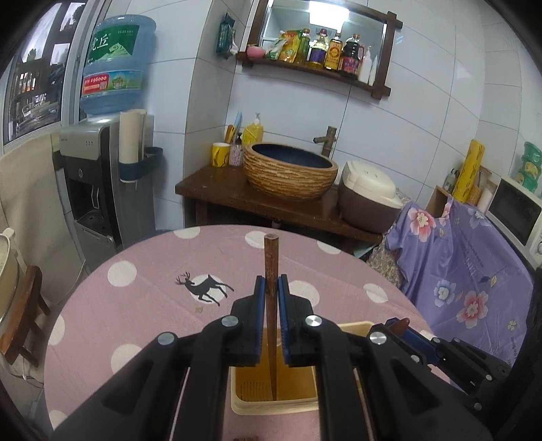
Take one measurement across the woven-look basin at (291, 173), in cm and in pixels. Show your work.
Physical span ≈ 34.8 cm
Opposite edges: (242, 159), (332, 185)
Span in the image = √((332 − 242)² + (185 − 159)²) = 94 px
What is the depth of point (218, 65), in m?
0.677
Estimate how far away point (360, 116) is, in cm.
88.3
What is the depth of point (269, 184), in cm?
71.4
